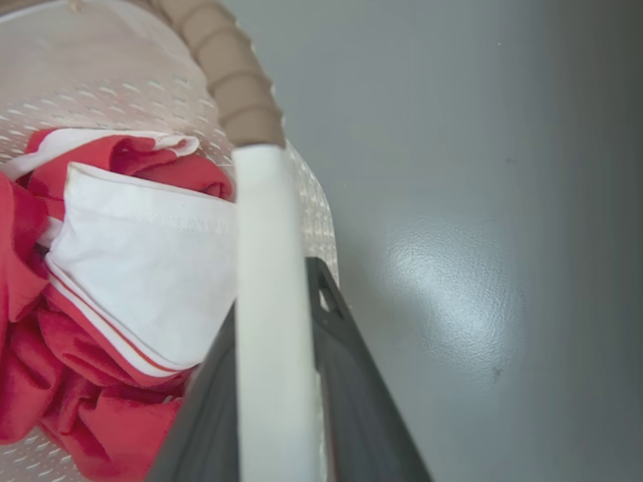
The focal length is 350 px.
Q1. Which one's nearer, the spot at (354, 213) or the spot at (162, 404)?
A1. spot at (162, 404)

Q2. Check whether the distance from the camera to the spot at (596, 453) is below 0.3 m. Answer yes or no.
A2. Yes.

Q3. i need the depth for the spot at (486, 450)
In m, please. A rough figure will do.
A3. 0.20

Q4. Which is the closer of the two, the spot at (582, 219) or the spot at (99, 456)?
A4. spot at (99, 456)

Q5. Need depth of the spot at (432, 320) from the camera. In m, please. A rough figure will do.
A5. 0.21

